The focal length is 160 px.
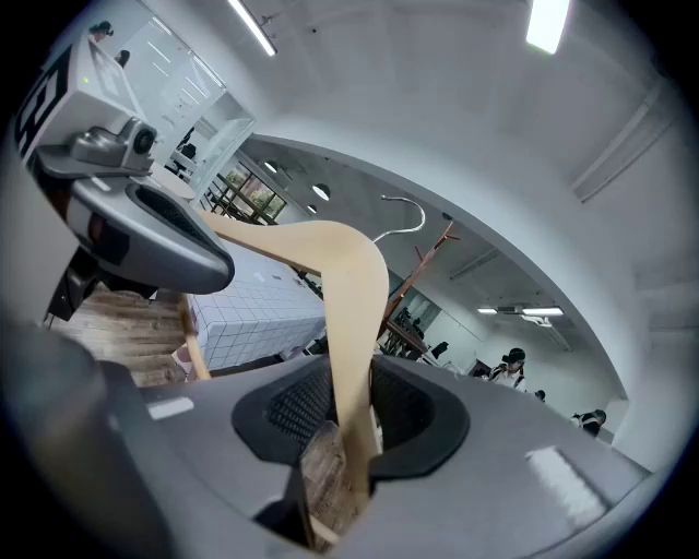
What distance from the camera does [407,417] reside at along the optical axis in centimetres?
6.9

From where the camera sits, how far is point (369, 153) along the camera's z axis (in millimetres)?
1334

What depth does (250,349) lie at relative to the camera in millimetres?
583

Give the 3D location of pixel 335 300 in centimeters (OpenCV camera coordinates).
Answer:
(-1.1, 1.7, 11.4)

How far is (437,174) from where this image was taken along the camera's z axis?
1.13 metres

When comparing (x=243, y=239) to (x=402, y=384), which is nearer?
(x=402, y=384)

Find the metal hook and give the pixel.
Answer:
(423, 216)

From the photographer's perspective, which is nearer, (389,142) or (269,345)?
(269,345)

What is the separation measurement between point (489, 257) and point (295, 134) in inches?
152.27

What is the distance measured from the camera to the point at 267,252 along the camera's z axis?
13.5cm

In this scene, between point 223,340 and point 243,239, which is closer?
point 243,239

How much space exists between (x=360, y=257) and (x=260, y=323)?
56.8 cm

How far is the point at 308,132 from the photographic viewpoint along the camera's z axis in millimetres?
1622

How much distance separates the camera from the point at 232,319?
426mm

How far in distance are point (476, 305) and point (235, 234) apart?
5.30m

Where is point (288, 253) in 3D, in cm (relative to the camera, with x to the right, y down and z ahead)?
(-5.3, -1.9, 13.3)

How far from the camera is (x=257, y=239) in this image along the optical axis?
0.14 meters

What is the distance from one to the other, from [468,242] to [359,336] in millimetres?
3714
